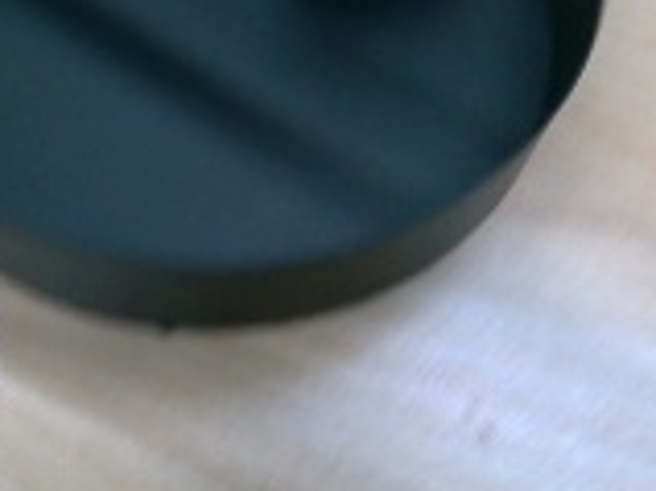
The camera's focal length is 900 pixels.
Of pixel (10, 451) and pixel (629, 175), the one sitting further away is pixel (629, 175).
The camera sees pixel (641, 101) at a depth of 198 mm.
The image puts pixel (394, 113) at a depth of 187 mm.
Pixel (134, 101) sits 181 mm from the camera.
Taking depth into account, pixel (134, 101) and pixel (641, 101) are 109 mm apart.
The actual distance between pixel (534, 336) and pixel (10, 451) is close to 96 mm.
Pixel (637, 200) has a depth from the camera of 187 mm.
